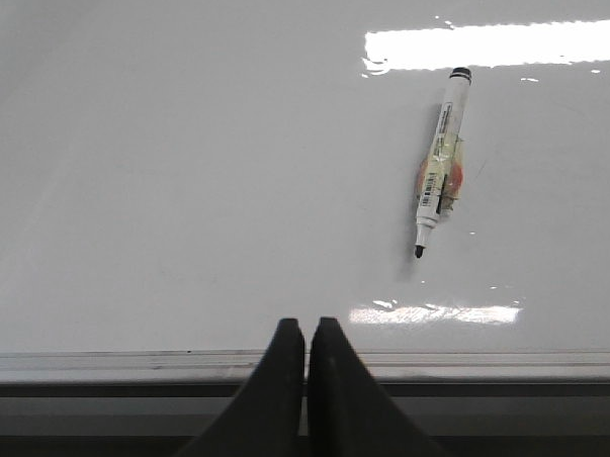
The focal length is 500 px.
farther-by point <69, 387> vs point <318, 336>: 21.4 cm.
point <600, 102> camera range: 36.5 cm.
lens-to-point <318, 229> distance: 34.5 cm.
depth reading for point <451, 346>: 32.4 cm.
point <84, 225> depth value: 35.1 cm.
